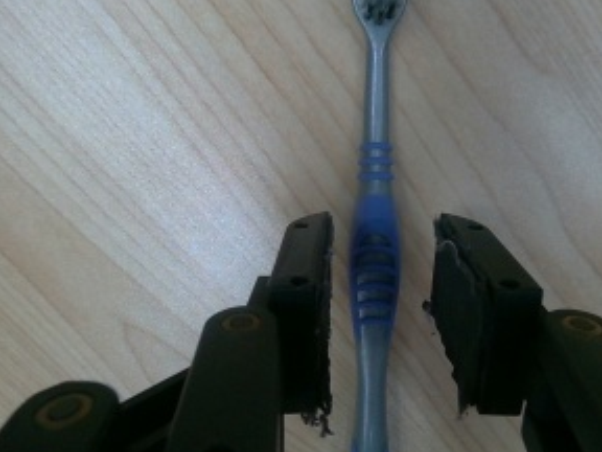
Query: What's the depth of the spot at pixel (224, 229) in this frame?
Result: 12.3 cm
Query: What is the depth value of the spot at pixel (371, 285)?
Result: 11.1 cm
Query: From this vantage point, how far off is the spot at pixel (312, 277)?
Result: 7.5 cm
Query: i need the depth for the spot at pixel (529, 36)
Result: 10.7 cm
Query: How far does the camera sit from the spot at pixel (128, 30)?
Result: 11.3 cm
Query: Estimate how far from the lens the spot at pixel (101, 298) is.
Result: 12.9 cm
